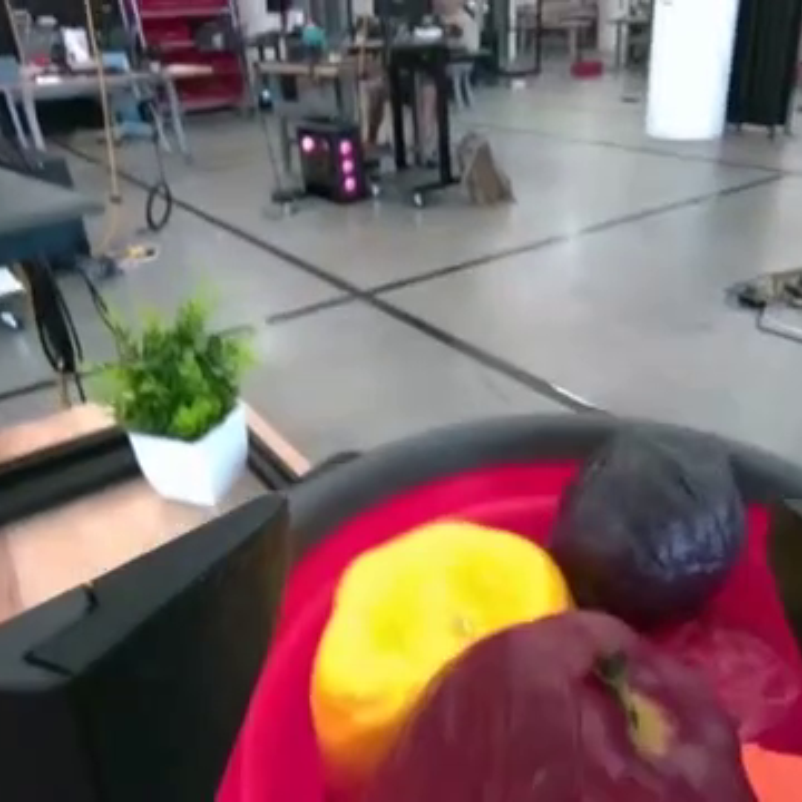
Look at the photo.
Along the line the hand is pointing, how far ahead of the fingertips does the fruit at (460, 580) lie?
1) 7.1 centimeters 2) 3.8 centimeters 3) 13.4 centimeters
1) 7.1 centimeters
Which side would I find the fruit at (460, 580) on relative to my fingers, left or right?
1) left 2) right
1) left
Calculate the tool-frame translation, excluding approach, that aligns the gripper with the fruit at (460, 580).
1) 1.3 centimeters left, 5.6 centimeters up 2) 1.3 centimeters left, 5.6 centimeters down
2) 1.3 centimeters left, 5.6 centimeters down
